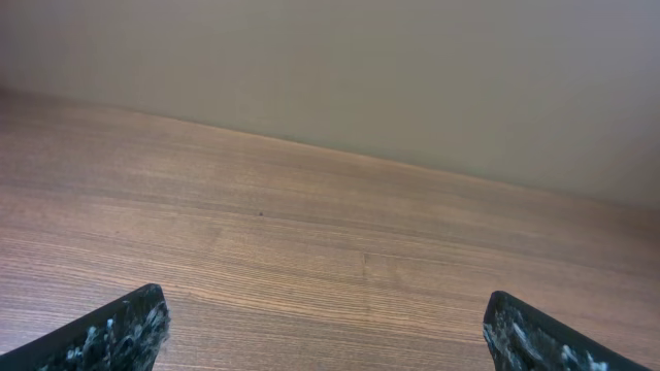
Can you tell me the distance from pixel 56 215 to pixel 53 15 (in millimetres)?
389

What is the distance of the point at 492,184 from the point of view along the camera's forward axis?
0.644 metres

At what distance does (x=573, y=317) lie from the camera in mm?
367

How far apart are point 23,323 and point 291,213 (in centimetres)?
26.2

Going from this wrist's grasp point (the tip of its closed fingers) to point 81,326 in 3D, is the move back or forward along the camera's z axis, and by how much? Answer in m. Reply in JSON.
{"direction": "back", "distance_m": 0.029}

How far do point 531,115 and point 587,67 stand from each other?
11.1cm

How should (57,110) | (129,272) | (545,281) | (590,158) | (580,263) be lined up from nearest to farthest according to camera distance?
(129,272) → (545,281) → (580,263) → (57,110) → (590,158)

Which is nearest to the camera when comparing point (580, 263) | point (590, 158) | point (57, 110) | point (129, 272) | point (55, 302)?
point (55, 302)

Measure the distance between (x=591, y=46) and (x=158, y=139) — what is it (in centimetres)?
72.2

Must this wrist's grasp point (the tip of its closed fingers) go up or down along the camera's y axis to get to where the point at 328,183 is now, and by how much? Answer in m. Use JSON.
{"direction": "up", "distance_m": 0.037}

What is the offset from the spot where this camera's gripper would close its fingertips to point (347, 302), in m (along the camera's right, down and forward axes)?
(0.017, 0.078, 0.225)

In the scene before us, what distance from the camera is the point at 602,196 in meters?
0.700

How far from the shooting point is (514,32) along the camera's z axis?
1.765 feet

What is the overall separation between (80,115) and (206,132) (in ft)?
0.645

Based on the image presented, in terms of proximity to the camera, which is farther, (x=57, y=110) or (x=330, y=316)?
(x=57, y=110)

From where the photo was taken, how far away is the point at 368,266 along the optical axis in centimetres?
37.0

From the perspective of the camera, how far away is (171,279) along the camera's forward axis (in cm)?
30.2

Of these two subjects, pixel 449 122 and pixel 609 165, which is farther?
pixel 609 165

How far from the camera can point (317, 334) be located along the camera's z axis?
28.4cm

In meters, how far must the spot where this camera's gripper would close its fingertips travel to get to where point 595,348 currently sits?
0.061

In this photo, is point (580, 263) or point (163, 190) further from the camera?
point (580, 263)

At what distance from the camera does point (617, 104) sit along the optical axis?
0.598m

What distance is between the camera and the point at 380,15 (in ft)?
1.731

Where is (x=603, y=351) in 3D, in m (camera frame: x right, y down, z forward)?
(0.051, 0.031, 0.061)

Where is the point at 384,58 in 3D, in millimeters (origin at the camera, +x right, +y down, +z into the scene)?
(90, -215, 561)

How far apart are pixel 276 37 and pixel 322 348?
47.1cm

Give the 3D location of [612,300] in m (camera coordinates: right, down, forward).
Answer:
(0.348, 0.141, 0.409)
